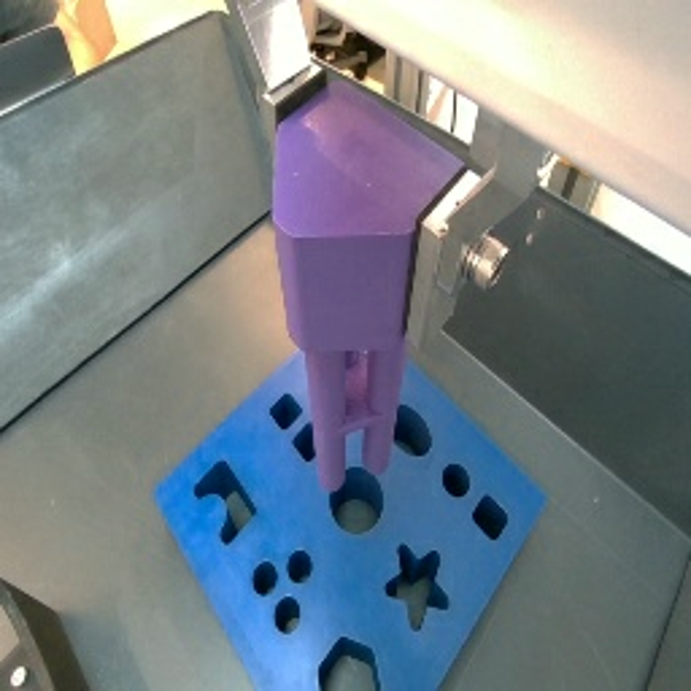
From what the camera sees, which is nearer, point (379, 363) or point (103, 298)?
point (379, 363)

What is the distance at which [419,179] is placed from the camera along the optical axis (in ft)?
0.376

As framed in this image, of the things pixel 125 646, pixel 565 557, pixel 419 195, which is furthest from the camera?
pixel 565 557

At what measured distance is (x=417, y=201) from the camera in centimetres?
11.1

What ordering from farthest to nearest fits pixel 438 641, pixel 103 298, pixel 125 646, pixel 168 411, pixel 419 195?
1. pixel 103 298
2. pixel 168 411
3. pixel 125 646
4. pixel 438 641
5. pixel 419 195

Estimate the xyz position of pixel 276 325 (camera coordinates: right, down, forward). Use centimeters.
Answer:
(-7.1, -1.7, 49.0)

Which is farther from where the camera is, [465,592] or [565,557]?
[565,557]

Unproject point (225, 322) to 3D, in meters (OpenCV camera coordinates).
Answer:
(-0.132, -0.020, 0.494)

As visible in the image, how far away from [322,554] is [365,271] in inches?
9.60

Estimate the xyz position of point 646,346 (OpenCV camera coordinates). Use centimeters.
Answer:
(25.1, 0.1, 33.9)

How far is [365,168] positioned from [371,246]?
2.0cm

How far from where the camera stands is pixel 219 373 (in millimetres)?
460

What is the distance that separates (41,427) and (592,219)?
1.775ft

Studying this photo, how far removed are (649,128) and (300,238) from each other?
0.072 m

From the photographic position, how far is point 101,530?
0.380 meters

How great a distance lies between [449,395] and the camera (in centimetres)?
44.1

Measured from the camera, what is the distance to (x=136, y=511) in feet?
1.272

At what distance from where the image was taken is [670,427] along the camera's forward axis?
1.130ft

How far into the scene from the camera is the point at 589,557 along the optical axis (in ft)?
1.181

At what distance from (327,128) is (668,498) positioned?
40.7cm

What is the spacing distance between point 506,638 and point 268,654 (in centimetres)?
18.8

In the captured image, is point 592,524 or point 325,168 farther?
point 592,524

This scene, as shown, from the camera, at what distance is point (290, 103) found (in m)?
0.131
